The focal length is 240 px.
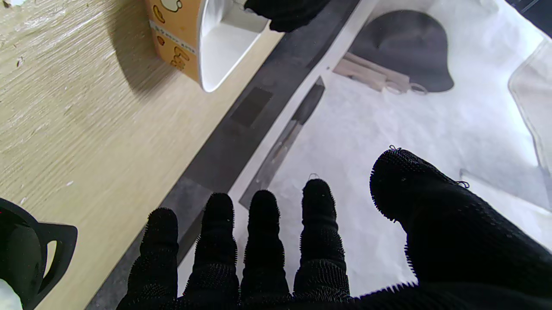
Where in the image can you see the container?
[202,38]

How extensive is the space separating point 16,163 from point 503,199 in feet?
2.547

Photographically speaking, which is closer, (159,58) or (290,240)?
(159,58)

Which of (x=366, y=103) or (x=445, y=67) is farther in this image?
(x=445, y=67)

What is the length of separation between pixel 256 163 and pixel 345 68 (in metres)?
0.409

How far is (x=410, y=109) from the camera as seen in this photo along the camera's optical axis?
2.047 ft

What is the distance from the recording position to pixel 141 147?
27.5 centimetres

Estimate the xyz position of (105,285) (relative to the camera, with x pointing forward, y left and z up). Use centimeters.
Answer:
(36.0, 25.1, -19.9)

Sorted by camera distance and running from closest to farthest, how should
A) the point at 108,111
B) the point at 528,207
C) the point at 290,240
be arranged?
1. the point at 108,111
2. the point at 290,240
3. the point at 528,207

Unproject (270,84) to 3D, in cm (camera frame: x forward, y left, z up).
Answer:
(60.4, -0.7, 18.6)

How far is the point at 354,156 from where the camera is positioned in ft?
1.726

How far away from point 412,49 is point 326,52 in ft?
1.000

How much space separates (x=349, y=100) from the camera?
61.4 cm

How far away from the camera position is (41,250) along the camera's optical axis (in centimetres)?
14.7

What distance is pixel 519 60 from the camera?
752 mm

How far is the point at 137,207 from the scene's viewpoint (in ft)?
1.135

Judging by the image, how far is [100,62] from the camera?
16.7cm

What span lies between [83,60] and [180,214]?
316 mm
